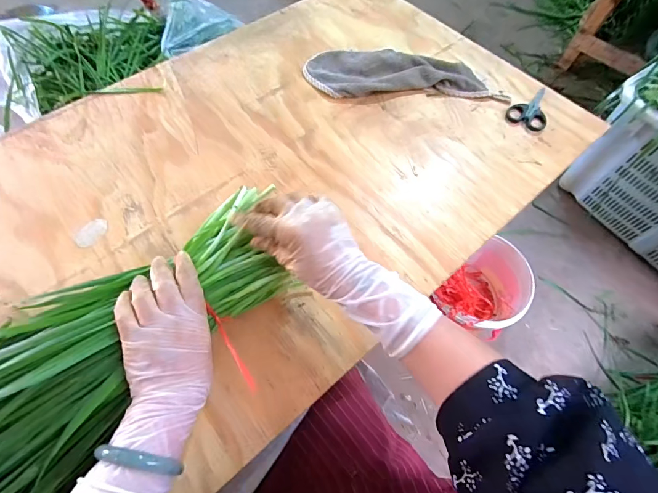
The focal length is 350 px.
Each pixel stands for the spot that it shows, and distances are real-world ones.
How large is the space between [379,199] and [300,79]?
277 mm

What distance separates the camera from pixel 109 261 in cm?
45.0

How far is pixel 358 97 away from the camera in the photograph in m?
0.592

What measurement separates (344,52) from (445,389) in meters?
0.584

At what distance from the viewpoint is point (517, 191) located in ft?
1.674

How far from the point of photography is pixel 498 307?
95.3 centimetres

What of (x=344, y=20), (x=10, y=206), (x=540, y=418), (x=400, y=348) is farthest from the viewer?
(x=344, y=20)

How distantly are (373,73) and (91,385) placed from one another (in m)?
0.589

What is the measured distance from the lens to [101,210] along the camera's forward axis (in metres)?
0.484

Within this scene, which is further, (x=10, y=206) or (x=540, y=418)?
(x=10, y=206)

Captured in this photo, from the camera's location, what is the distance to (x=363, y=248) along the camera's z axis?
460 mm

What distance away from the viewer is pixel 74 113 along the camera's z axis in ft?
1.883

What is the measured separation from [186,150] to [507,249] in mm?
749

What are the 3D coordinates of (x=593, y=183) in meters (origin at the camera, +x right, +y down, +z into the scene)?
(0.805, -0.192, 1.061)

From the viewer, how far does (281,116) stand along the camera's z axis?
0.569 m

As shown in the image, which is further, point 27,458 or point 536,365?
point 536,365

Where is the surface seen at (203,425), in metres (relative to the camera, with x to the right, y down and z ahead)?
(-0.130, 0.185, 0.361)

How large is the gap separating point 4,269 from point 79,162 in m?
0.180

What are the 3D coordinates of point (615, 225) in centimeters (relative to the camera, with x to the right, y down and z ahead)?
(89.2, -6.6, 108.4)

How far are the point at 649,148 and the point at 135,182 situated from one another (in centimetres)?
116.0

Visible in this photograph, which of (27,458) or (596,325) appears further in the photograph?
(596,325)

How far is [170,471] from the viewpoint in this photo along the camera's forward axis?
0.910ft

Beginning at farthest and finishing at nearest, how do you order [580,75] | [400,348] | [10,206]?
[580,75] > [10,206] > [400,348]
